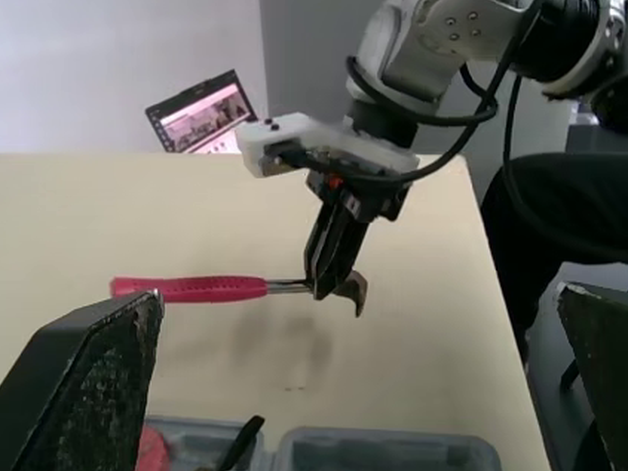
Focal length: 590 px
Operator: Need depth of the point at (492, 406) from the camera. Answer in a sentence.
Robot: The depth is 35.7 centimeters.
Operator: The point at (319, 140) is how far from the point at (309, 343)? Tell me briefly.
Robot: Just about 15.5 centimeters.
Operator: please estimate depth for the point at (337, 231)
Tell me briefly.
Robot: Roughly 37.8 centimeters.
Operator: What's nearer the camera in this picture, the point at (309, 343) or the point at (319, 140)? Answer in a sentence.
Robot: The point at (319, 140) is closest.
Operator: Compared with the point at (322, 363), is the point at (368, 464) closer to the camera? Return a boolean.
Robot: true
Operator: At what distance from the camera does the point at (509, 470) appear? Answer in a sentence.
Robot: The depth is 31.4 centimeters.
Operator: Please determine how far apart the point at (322, 363) and the point at (509, 470) are. Tell me briefly.
Robot: About 13.6 centimeters apart.
Operator: I want to know how far the point at (368, 464) is from the point at (492, 406). Tell me briefly.
Robot: Looks like 9.5 centimeters.
